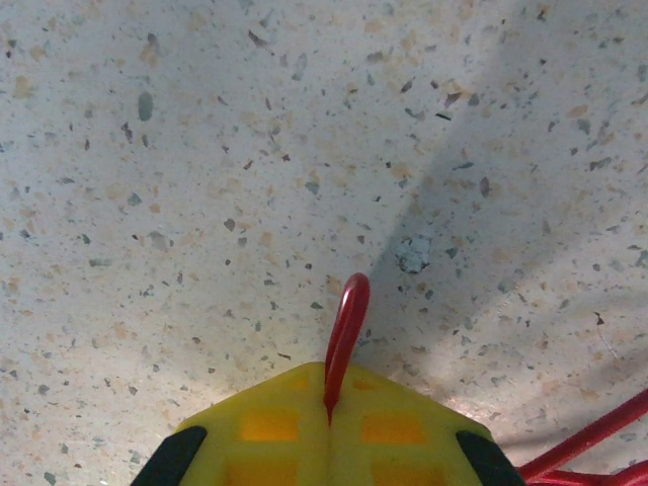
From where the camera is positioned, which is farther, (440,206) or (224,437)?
(440,206)

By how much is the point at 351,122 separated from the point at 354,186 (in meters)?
0.013

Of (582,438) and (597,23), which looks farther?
(582,438)

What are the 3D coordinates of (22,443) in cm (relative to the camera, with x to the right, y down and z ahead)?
(-8.2, 5.5, 10.6)

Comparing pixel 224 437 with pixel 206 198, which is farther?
pixel 206 198

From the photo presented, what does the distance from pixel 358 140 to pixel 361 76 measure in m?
0.012

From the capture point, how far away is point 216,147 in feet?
0.269

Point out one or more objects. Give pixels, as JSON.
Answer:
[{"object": "red cable", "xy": [346, 319]}]

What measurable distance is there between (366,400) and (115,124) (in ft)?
0.247

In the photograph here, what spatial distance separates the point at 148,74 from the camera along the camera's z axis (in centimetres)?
7.9

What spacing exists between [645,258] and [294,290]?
74 mm

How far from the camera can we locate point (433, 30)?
73 mm

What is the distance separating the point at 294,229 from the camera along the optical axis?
85 mm

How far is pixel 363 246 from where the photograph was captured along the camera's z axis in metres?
0.085

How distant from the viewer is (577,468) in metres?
0.095

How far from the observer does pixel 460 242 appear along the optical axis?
8.3 centimetres

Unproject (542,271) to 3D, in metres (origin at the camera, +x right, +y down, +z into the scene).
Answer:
(0.047, 0.006, 0.084)

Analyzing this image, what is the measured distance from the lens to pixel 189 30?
7.6 centimetres
